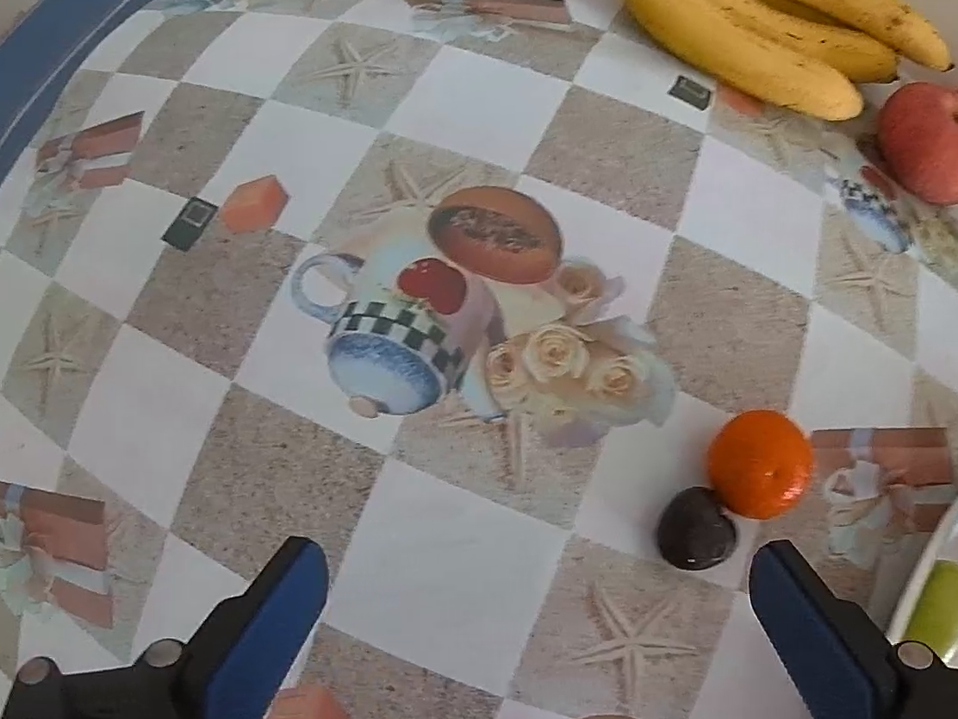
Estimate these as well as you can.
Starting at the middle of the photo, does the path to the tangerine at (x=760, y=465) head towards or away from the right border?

Towards.

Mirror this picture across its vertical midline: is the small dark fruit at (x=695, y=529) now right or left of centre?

Left.

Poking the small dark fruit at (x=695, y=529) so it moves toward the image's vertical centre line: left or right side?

Right.

